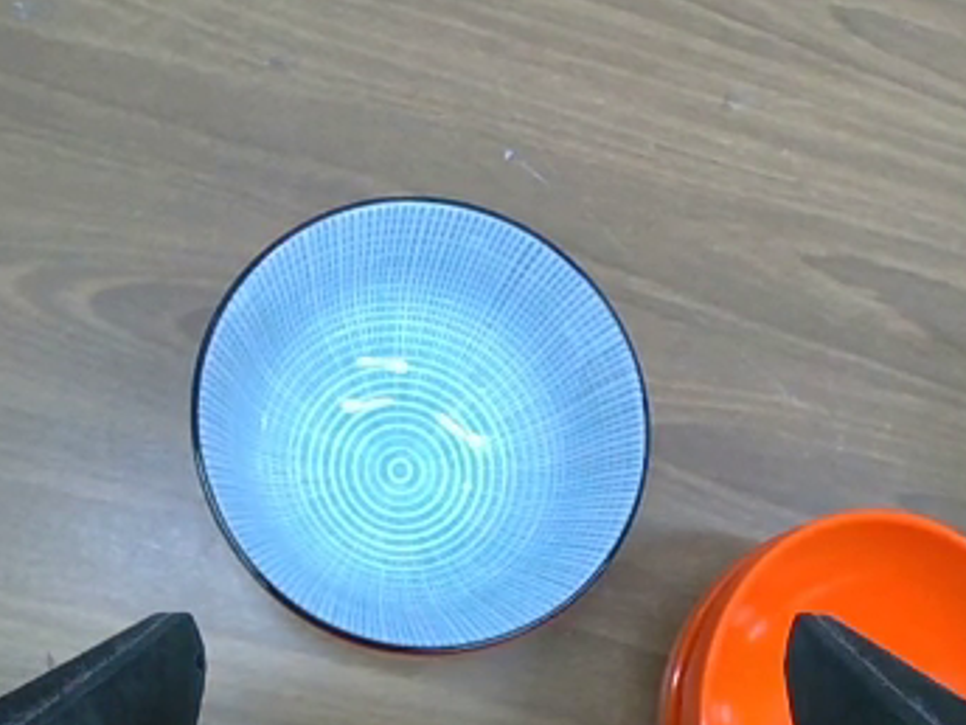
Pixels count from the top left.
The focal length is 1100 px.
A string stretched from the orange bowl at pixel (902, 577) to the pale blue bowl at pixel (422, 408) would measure 139 mm.
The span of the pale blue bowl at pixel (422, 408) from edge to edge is 111 mm.
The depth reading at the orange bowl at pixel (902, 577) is 300 mm.
